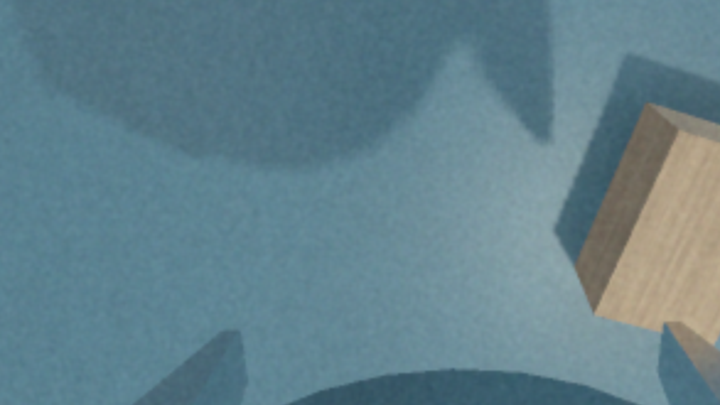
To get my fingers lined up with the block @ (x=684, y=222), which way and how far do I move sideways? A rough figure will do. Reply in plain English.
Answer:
Around 5 cm to the right.
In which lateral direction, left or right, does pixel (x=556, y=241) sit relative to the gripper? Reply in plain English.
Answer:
Pretty sure it's right.
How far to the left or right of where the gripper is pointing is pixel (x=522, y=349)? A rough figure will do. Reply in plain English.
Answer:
2 cm to the right, approximately.
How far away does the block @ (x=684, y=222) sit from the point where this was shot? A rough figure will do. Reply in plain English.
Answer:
Looks like 16 cm.
